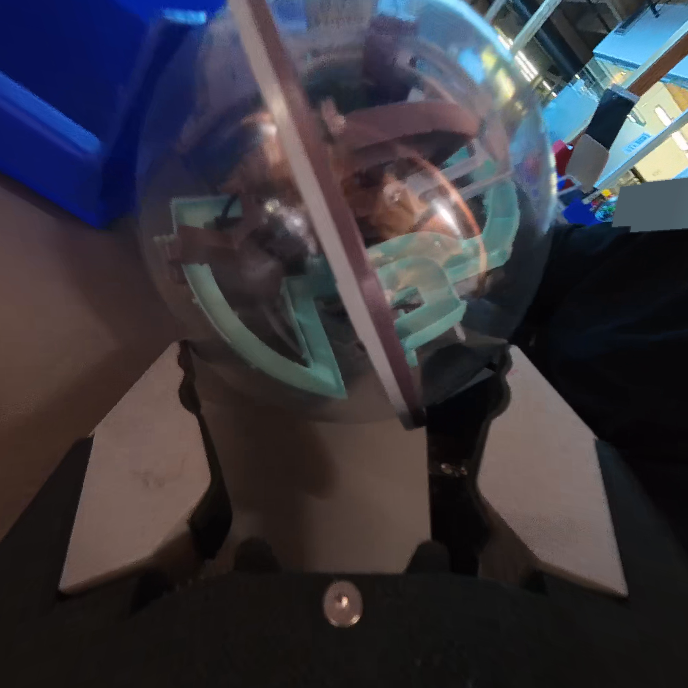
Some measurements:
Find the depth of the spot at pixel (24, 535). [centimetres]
Maybe 6.0 centimetres.
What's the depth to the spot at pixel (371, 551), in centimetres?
That's 16.2 centimetres.
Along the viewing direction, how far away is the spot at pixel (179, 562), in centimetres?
Close to 6.1 centimetres.
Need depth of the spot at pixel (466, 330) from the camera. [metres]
Close to 0.100 metres.
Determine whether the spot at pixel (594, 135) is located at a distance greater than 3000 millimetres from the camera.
No.
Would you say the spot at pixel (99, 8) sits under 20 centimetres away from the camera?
No.
